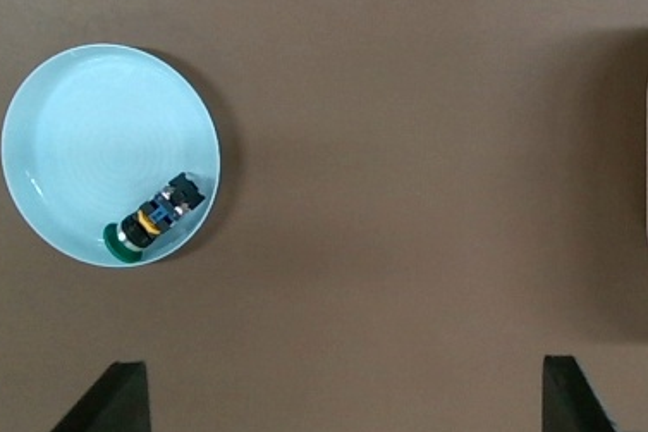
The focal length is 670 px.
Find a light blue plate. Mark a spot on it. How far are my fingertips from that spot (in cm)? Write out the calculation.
Where the fingertips would meet: pixel (350, 369), depth ~ 16.4 cm
Light blue plate: pixel (105, 123), depth ~ 55.4 cm
Ahead = object depth - fingertip depth = 55.4 - 16.4 = 39.0 cm
Right of the fingertips ~ -22.8 cm
Down from the fingertips ~ -5.8 cm
Distance = sqrt(ahead**2 + right**2 + down**2) = sqrt(39.0**2 + (-22.8)**2 + (-5.8)**2) = 45.5 cm
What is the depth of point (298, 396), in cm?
57.3
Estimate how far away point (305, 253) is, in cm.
55.6
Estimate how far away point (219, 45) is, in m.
0.539
